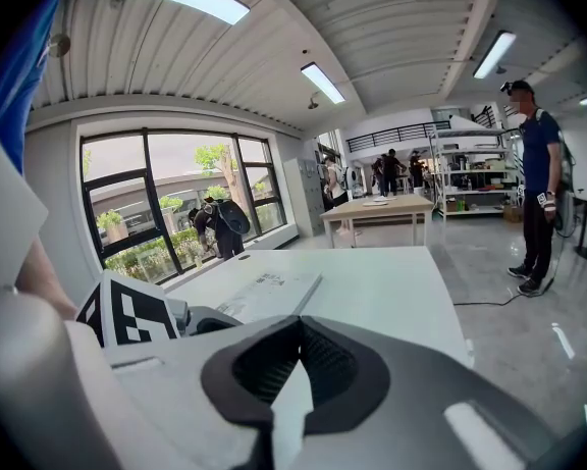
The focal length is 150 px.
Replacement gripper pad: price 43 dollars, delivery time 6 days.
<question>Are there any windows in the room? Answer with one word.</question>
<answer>Yes</answer>
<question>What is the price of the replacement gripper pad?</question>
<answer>The replacement gripper pad costs 43 dollars.</answer>
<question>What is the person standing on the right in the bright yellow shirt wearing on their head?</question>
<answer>The person on the right is wearing a dark blue shirt, not a bright yellow one, and has a dark cap with a device on it.</answer>
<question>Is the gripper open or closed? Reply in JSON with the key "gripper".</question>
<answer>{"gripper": "closed"}</answer>
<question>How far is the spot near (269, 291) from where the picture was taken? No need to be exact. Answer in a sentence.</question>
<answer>From where the picture was taken, the spot near (269, 291) is about 0.4 metres away.</answer>
